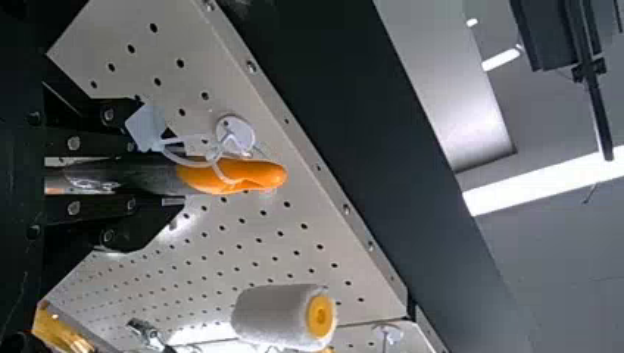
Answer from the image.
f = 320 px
what is distance of the surface at (539, 109) to the camera
Estimated at 180 centimeters.
How far does the camera sit from the surface at (605, 215)?
169 centimeters.
What's the z-distance of the surface at (330, 199) from the camera?
About 28 centimeters.
the surface at (351, 53) vs the surface at (552, 149), which is further away
My answer is the surface at (552, 149).
